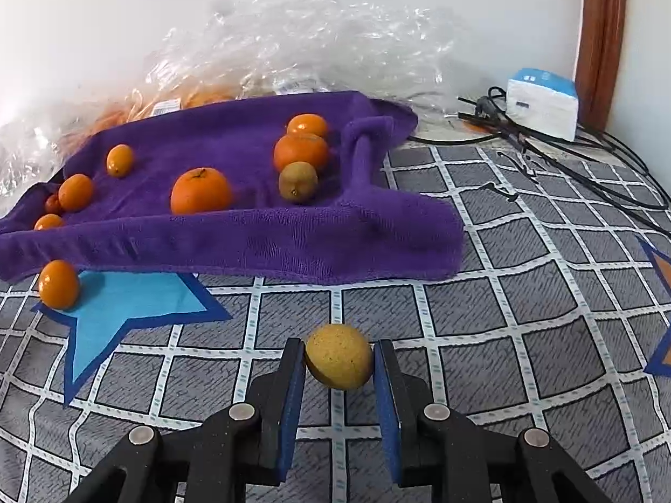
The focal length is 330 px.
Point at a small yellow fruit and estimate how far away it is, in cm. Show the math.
Pixel: (338, 356)
Edges: (339, 323), (339, 390)
Span in pixels = 390 - 323 = 67 px
True span ≈ 2.3 cm
Distance from the camera = focal length · true span / span in pixels = 330 · 2.3 / 67 = 11.3 cm
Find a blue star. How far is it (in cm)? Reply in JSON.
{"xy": [133, 300], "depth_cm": 17.5}
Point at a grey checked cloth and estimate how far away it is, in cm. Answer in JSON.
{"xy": [521, 308], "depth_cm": 14.9}
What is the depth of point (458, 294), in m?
0.162
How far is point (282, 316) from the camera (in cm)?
16.3
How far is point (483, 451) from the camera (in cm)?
6.1
